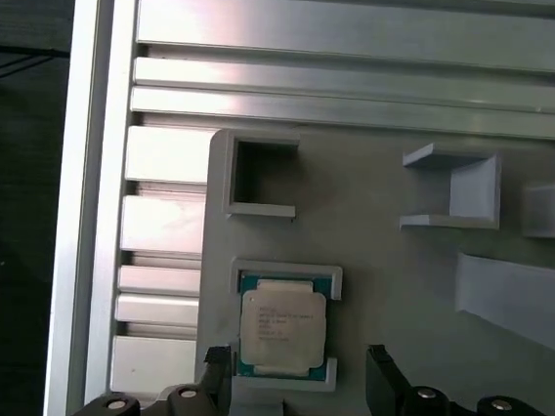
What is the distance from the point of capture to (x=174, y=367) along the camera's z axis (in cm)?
21.7

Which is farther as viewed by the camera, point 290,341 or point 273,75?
point 273,75

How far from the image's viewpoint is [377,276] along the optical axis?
21.4 cm

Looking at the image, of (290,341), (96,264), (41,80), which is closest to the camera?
(290,341)

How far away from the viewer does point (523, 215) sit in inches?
8.50

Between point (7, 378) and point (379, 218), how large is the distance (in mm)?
1219

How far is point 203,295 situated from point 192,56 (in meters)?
0.137

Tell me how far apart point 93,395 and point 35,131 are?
1.072 m

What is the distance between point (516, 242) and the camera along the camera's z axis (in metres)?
0.216

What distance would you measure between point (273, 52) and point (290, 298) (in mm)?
139

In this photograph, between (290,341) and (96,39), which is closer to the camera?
(290,341)

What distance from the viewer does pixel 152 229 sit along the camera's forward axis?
0.220 meters

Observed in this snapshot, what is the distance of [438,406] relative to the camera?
99 mm

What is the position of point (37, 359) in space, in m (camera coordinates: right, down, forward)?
(-0.648, 0.411, 1.033)

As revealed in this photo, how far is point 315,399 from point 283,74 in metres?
0.183

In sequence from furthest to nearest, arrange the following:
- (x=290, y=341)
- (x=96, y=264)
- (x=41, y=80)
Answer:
(x=41, y=80) > (x=96, y=264) > (x=290, y=341)

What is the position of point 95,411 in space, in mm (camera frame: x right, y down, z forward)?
(-44, 49, 92)

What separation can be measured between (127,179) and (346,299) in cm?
14.1

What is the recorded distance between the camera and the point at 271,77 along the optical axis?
224 mm

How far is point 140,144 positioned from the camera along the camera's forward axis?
22.1cm

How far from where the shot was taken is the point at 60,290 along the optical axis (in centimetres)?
21.7

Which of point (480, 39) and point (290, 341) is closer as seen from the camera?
point (290, 341)

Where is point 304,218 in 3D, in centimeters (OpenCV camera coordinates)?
(1.5, 0.6, 21.4)
